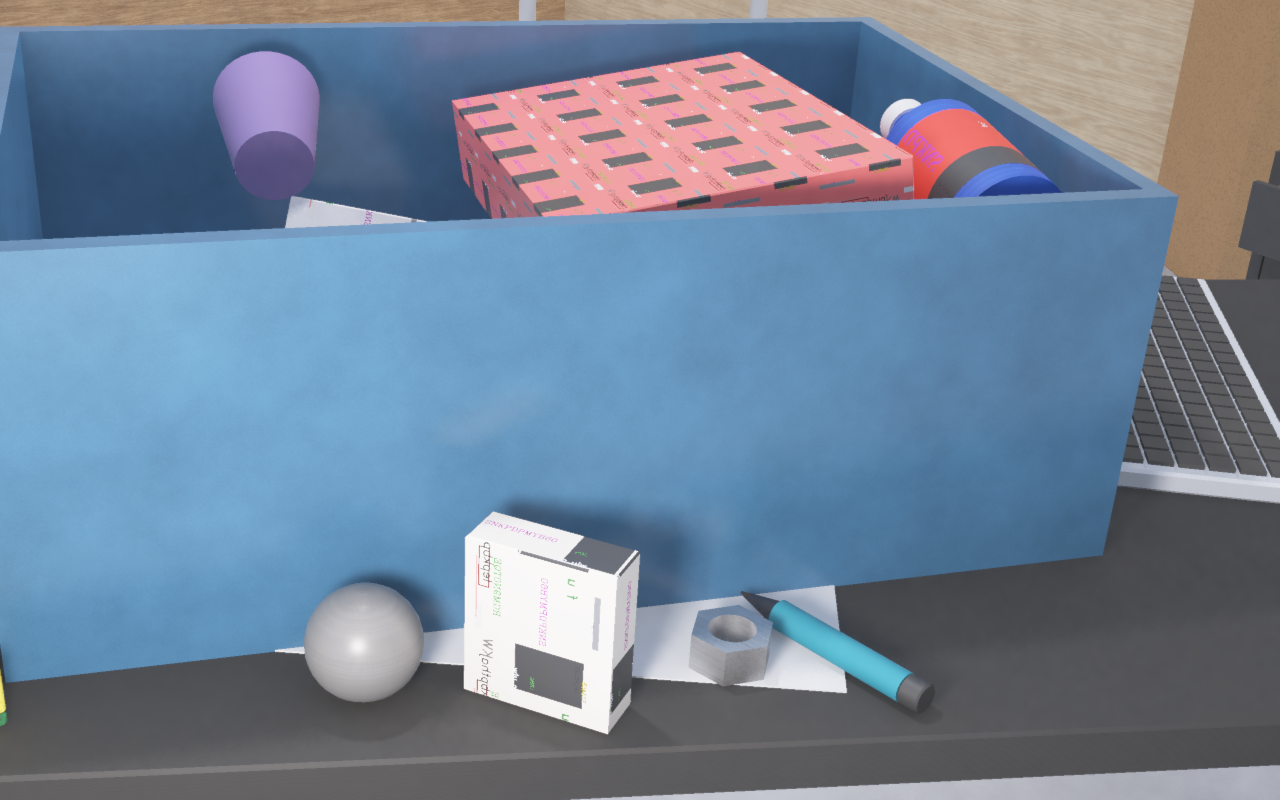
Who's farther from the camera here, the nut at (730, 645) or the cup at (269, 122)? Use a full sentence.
Out of the nut at (730, 645) and the cup at (269, 122), the one further from the camera is the cup.

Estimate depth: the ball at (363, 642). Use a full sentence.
The estimated depth of the ball at (363, 642) from the camera is 74.9 centimetres.

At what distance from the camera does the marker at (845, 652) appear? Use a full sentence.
From the viewpoint of this photo, the marker at (845, 652) is 81.7 centimetres away.

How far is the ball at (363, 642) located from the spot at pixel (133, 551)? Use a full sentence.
The straight-line distance between the ball at (363, 642) and the spot at pixel (133, 551) is 12.1 centimetres.

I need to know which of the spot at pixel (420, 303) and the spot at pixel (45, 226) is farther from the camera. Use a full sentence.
Between the spot at pixel (420, 303) and the spot at pixel (45, 226), the greater distance from the camera belongs to the spot at pixel (45, 226).

